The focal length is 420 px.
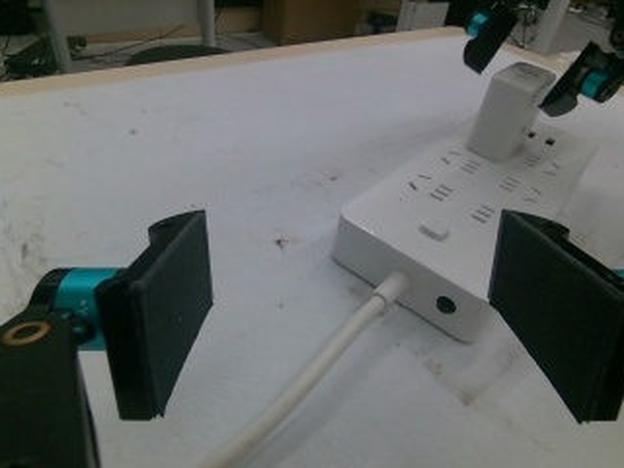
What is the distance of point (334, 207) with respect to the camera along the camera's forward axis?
261 millimetres

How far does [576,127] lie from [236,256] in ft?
1.275

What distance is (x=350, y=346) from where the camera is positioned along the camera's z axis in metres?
0.183

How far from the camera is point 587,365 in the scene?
0.075m

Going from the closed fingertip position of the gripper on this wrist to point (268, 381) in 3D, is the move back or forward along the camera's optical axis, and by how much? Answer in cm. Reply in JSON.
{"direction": "forward", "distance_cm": 5.4}

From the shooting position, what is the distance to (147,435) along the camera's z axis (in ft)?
0.476

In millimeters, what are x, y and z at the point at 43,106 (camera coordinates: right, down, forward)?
(-205, -98, 321)

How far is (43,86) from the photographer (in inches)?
13.66

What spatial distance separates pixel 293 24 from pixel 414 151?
3285 millimetres

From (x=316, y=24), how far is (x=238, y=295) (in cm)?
355.5

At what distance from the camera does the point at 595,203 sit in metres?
0.308

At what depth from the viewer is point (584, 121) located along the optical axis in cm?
44.0

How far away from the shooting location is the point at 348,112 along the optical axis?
37.5cm

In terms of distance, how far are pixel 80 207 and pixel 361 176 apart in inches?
6.91

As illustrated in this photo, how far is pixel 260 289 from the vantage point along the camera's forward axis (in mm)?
203

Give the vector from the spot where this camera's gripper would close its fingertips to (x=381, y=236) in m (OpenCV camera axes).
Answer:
(0.021, -0.005, 0.083)

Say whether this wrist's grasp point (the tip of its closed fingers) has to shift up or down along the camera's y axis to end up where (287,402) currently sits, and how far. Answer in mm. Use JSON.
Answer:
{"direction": "down", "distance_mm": 54}

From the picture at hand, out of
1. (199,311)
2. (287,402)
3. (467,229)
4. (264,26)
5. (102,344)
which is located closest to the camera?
(102,344)

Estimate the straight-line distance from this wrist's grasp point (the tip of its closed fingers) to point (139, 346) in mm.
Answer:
59

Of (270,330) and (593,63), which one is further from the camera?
(593,63)

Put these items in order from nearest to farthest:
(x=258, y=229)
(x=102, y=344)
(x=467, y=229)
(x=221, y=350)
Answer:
1. (x=102, y=344)
2. (x=221, y=350)
3. (x=467, y=229)
4. (x=258, y=229)

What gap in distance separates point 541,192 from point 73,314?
25.1cm

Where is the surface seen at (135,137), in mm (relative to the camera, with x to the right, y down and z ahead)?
(-126, -69, 299)

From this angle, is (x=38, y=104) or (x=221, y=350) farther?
(x=38, y=104)

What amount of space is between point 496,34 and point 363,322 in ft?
0.703

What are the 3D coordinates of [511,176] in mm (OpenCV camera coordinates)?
(122, -35, 257)
